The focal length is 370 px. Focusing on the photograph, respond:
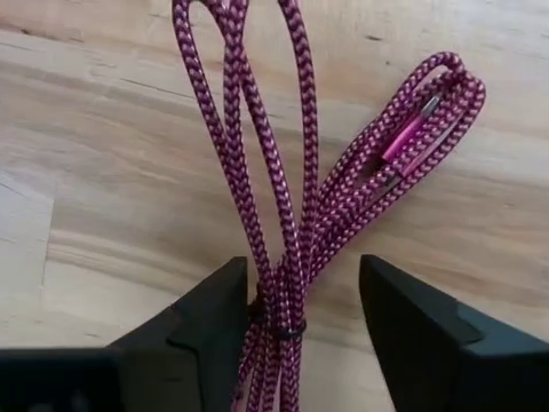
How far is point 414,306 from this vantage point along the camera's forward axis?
73 millimetres

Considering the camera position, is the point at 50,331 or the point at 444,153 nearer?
the point at 444,153

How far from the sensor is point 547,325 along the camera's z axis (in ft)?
0.38

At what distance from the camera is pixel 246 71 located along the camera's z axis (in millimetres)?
93

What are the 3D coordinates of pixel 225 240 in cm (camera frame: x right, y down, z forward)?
(-1.6, 1.1, 12.2)

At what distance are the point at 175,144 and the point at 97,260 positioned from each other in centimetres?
4.8

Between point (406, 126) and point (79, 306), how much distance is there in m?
0.12

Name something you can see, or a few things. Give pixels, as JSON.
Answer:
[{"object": "dark red braided cable", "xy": [309, 171]}]

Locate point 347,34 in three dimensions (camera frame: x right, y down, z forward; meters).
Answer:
(0.022, -0.053, 0.115)

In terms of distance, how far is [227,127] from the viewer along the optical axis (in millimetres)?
97

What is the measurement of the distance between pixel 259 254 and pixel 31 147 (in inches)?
3.45

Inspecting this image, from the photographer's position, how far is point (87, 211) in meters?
0.12

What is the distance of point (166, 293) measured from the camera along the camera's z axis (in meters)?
0.12

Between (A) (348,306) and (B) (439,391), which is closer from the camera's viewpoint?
(B) (439,391)

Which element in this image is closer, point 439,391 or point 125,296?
point 439,391

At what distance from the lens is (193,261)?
0.12m

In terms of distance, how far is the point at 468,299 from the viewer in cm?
11.8
